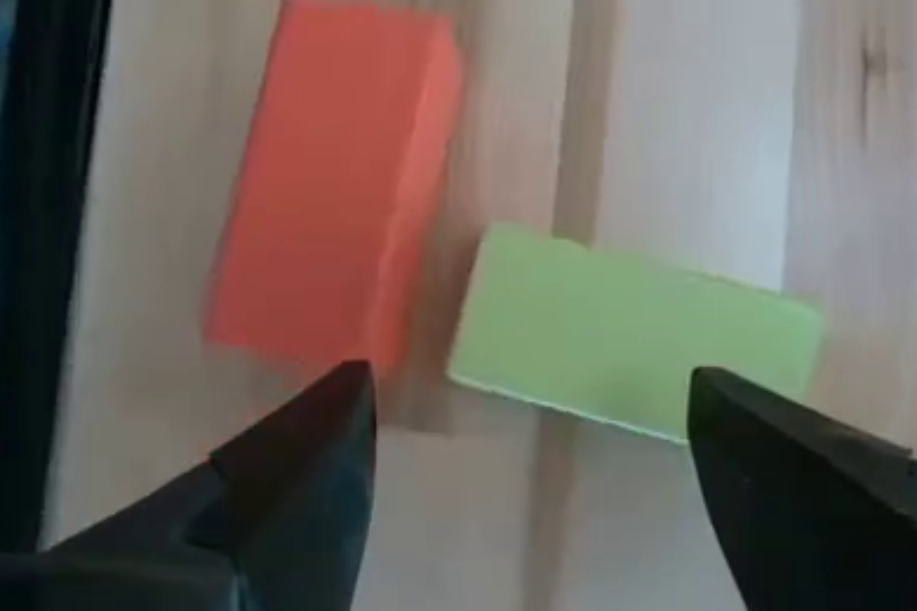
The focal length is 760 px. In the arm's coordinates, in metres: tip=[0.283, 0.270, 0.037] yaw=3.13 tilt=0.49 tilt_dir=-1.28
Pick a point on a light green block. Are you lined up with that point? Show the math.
Light green block: pixel (631, 337)
Spot straight below the gripper: (544, 385)
Error right in the picture ≈ 0.015 m
Error up in the picture ≈ 0.009 m
Picture right, in the arm's axes = (cos(yaw), sin(yaw)) = (cos(3.13), sin(3.13)) = (-1.000, 0.012)
Picture up, in the arm's axes = (-sin(yaw), cos(yaw)) = (-0.012, -1.000)
Move = error right × picture right + error up × picture up = 0.015 × (-1.000, 0.012) + 0.009 × (-0.012, -1.000) = (-0.015, -0.009) m
Goal = tip + move = (0.283, 0.270) + (-0.015, -0.009) = (0.268, 0.261) m
Length of the move = √((-0.015)² + (-0.009)²) = 0.017 m
Lined up (within 0.02 m)? 0.017 < 0.02, so yes
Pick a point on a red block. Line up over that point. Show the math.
Red block: pixel (332, 179)
Spot straight below the gripper: (544, 385)
Error right in the picture ≈ -0.032 m
Error up in the picture ≈ 0.034 m
Picture right, in the arm's axes = (cos(yaw), sin(yaw)) = (cos(3.13), sin(3.13)) = (-1.000, 0.012)
Picture up, in the arm's axes = (-sin(yaw), cos(yaw)) = (-0.012, -1.000)
Move = error right × picture right + error up × picture up = -0.032 × (-1.000, 0.012) + 0.034 × (-0.012, -1.000) = (0.032, -0.034) m
Goal = tip + move = (0.283, 0.270) + (0.032, -0.034) = (0.315, 0.236) m
Length of the move = √(0.032² + (-0.034)²) = 0.047 m
Lined up before moving (within 0.02 m)? 0.047 ≥ 0.02, so no
